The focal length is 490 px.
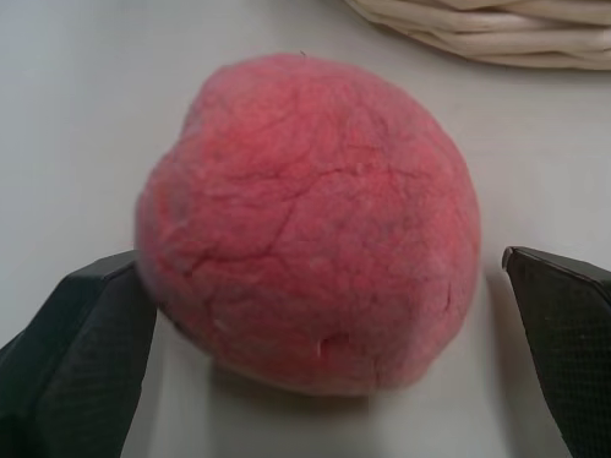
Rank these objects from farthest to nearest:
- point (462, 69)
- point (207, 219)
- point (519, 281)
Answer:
point (462, 69) → point (519, 281) → point (207, 219)

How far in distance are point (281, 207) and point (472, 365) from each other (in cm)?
5.9

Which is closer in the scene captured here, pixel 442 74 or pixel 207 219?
pixel 207 219

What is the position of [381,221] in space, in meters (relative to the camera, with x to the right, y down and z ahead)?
(0.011, -0.001, 0.072)

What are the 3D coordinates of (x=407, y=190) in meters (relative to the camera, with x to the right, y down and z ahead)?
(0.016, -0.006, 0.074)

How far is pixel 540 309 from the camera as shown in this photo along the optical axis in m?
0.088

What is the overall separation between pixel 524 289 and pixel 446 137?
0.033m

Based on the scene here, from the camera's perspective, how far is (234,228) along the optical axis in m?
0.068

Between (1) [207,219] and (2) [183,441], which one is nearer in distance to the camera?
(1) [207,219]

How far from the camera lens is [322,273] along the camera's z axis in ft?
0.225

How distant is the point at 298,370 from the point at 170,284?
0.024m

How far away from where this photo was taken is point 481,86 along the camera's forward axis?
14.0 centimetres

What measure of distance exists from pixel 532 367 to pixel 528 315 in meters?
0.016

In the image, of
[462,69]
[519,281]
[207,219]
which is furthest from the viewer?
[462,69]

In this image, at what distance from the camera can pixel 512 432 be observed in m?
0.094

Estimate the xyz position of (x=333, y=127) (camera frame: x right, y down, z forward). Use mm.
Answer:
(4, -16, 74)

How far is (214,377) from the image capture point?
106mm

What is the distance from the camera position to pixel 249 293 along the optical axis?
6.9 centimetres

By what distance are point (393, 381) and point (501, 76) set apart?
3.99 inches

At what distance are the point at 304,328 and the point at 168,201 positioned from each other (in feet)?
0.090

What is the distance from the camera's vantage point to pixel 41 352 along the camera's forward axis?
6.1 centimetres

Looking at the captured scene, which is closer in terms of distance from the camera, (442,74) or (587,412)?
(587,412)

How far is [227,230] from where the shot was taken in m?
0.068
